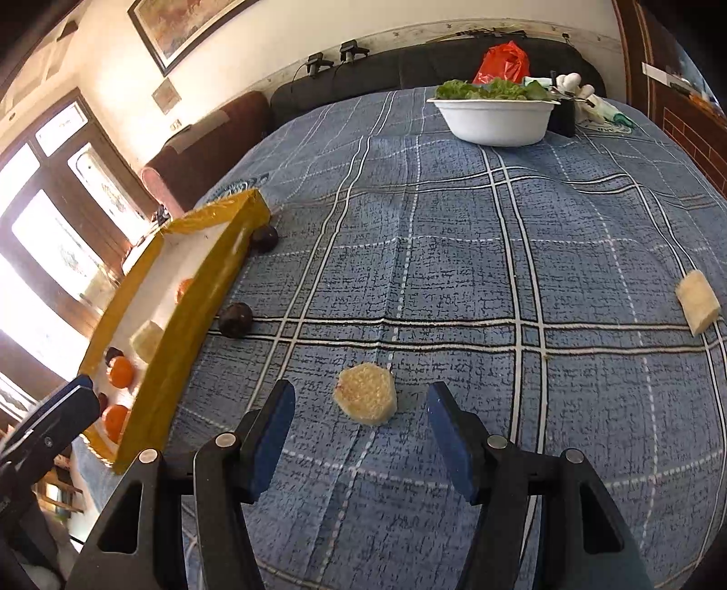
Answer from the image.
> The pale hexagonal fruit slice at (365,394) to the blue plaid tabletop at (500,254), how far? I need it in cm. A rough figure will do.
Approximately 13cm.
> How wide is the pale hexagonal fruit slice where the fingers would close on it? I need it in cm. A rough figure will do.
Around 3cm across.
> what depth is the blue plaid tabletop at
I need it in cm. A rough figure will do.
The blue plaid tabletop sits about 17cm away.
